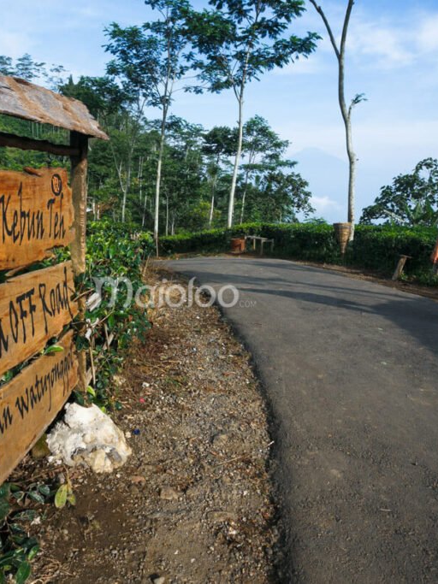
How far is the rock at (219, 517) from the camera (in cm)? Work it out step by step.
Opposite edges: (206, 516), (236, 516)
Real span ≈ 18.2 cm
Span in the image = 236 − 206 = 30 px
Focal length ≈ 440 px
Depth = focal length × real span ÷ span in the image = 440 × 18.2 ÷ 30 = 266.9 cm
